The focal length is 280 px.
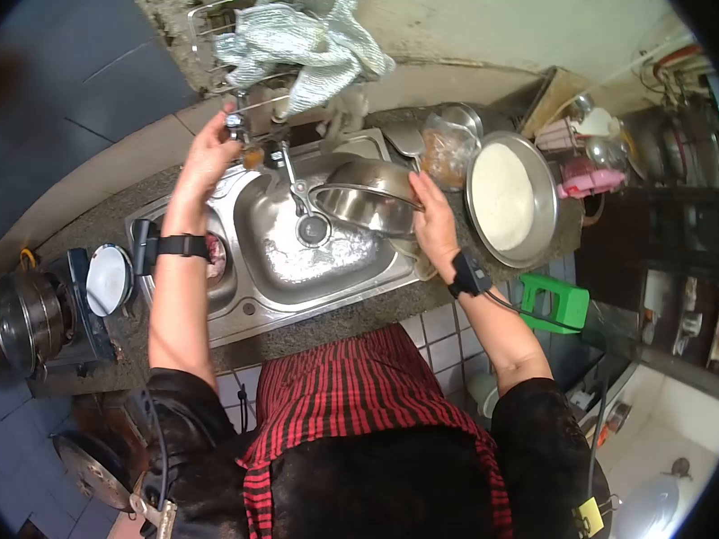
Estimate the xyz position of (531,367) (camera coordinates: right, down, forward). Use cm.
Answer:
(23.6, 13.2, 30.6)

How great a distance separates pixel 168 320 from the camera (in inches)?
10.30

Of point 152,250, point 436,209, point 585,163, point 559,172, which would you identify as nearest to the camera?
point 152,250

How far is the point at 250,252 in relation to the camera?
0.78 m

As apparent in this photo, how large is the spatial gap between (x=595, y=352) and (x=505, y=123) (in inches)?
100.89

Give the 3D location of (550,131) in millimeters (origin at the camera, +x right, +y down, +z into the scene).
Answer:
(578, -410, 603)

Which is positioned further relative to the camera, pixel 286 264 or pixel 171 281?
pixel 286 264

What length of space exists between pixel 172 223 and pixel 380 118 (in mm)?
616

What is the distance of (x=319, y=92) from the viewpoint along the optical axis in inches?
8.56

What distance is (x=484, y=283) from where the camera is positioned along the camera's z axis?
1.220 ft

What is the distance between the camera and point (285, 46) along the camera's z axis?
0.602 feet

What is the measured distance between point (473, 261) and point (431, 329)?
4.194 ft

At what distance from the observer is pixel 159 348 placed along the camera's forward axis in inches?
10.06

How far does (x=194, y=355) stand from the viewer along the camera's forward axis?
10.83 inches

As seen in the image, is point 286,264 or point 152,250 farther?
point 286,264

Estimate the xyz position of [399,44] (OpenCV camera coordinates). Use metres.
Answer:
(0.081, -0.409, 0.376)

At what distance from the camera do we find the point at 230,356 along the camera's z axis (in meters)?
0.66

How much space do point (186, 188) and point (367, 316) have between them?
568 millimetres

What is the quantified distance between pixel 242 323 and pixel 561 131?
105.7cm

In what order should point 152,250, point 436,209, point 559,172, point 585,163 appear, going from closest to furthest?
point 152,250 → point 436,209 → point 585,163 → point 559,172

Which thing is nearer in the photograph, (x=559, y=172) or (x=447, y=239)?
(x=447, y=239)

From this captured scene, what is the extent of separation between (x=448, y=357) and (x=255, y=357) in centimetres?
132.9

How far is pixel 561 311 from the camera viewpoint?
1.29 metres
